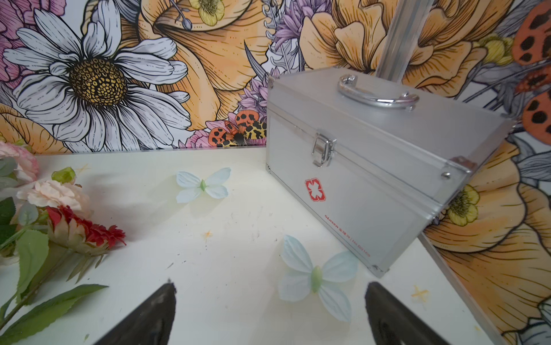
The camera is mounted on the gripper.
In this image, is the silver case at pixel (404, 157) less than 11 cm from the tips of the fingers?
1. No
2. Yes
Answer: 1.
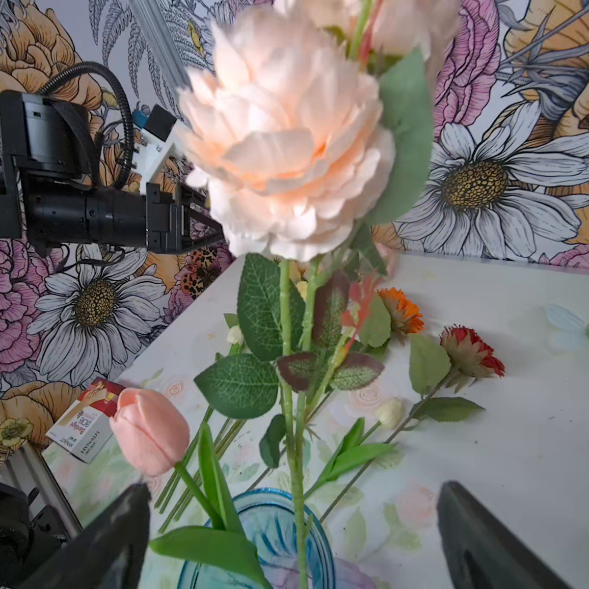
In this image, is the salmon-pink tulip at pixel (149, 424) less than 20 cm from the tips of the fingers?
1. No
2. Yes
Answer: 2.
